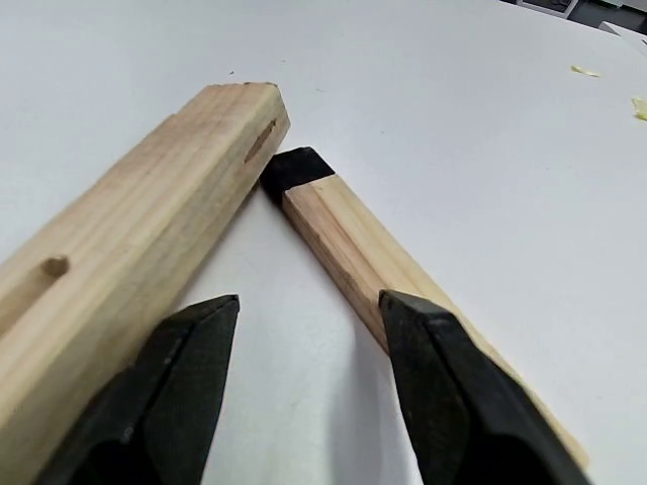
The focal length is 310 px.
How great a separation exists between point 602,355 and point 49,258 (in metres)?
0.184

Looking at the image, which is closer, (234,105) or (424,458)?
(424,458)

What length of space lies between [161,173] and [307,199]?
0.053 meters

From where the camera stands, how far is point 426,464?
0.068m

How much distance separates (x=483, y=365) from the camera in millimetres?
60

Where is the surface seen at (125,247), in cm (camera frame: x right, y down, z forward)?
(-5.2, -0.5, 8.3)

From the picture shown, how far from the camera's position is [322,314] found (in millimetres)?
111

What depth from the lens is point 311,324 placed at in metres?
0.108

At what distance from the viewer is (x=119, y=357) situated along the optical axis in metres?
0.072

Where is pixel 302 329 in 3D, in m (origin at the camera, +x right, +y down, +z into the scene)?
(-0.006, 0.022, 0.107)

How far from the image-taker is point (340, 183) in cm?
13.1

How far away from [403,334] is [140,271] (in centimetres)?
6.9

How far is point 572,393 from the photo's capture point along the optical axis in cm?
10.6

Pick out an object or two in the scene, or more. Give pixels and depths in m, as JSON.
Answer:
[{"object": "black-tipped crossbar", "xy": [375, 263], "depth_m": 0.112}, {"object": "leg", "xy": [121, 232], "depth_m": 0.085}]

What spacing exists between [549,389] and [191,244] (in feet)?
0.426

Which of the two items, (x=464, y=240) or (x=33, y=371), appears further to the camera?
(x=464, y=240)

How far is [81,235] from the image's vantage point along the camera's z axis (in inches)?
3.28
